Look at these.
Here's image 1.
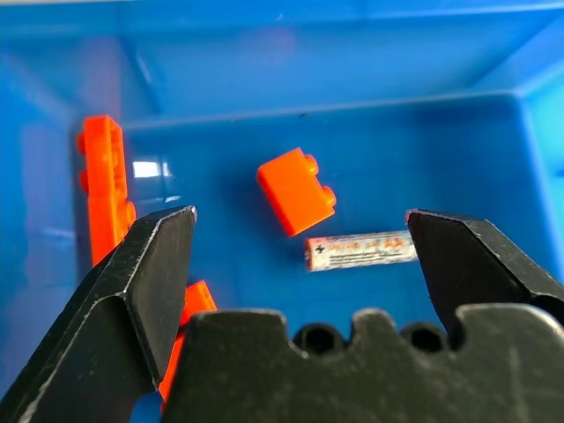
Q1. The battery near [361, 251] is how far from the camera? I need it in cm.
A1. 14.8 centimeters

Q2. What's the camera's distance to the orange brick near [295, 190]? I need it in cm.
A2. 14.6 centimeters

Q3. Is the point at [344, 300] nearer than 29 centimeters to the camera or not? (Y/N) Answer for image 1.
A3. Y

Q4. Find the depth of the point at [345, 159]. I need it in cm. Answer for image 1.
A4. 17.2 centimeters

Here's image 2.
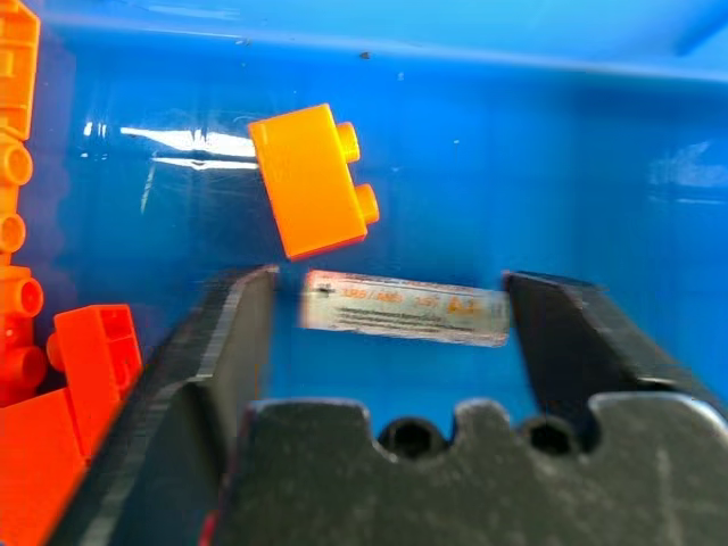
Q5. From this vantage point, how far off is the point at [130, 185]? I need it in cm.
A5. 11.6 centimeters

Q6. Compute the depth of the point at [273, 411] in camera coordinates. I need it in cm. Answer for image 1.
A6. 4.1 centimeters

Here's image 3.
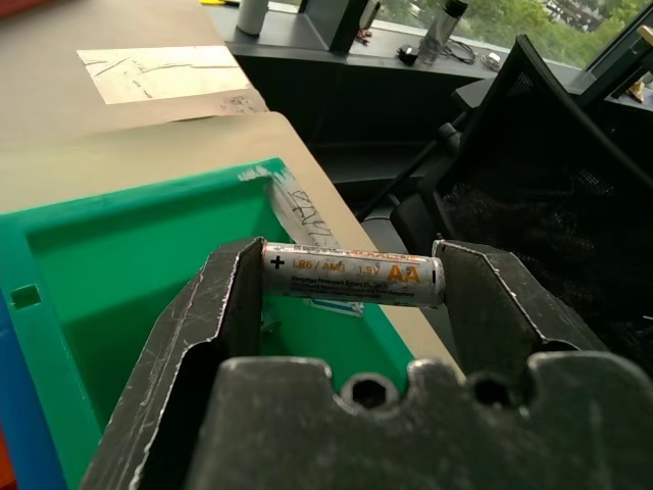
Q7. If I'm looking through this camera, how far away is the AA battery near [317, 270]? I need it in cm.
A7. 10.2 centimeters

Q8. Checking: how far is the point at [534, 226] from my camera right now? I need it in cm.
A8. 79.7 centimeters

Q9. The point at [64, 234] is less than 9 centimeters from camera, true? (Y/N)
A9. N

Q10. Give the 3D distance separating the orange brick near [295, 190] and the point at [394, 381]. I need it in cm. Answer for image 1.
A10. 10.7 centimeters

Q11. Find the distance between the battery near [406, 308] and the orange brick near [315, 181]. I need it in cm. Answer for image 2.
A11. 3.5 centimeters

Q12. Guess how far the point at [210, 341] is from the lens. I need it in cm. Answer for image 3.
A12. 6.0 centimeters

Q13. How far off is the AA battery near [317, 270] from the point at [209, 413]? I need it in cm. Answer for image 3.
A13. 5.1 centimeters

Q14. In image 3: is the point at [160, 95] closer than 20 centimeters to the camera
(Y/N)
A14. N

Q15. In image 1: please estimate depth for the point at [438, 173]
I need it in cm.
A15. 17.8 centimeters

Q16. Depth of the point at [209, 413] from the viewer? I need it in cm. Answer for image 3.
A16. 5.6 centimeters

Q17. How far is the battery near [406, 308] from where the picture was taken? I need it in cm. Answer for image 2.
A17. 10.3 centimeters

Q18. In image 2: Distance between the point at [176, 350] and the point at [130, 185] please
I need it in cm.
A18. 6.9 centimeters

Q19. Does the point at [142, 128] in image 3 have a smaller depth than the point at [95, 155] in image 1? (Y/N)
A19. N

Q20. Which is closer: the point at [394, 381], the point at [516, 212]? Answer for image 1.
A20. the point at [394, 381]

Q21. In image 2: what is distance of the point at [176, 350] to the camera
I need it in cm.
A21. 6.6 centimeters

